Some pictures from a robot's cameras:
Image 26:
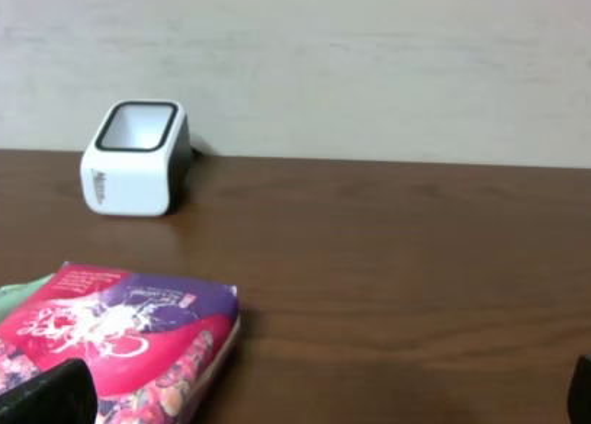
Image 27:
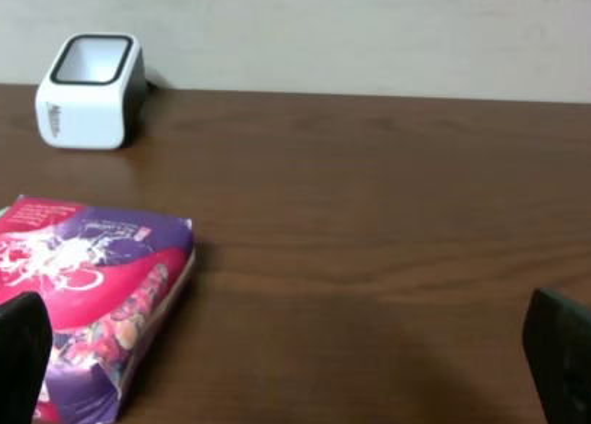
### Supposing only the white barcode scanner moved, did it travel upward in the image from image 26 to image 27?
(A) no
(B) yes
(B)

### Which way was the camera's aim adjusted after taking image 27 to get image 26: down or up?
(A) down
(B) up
(B)

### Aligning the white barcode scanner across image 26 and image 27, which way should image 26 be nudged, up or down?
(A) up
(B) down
(A)

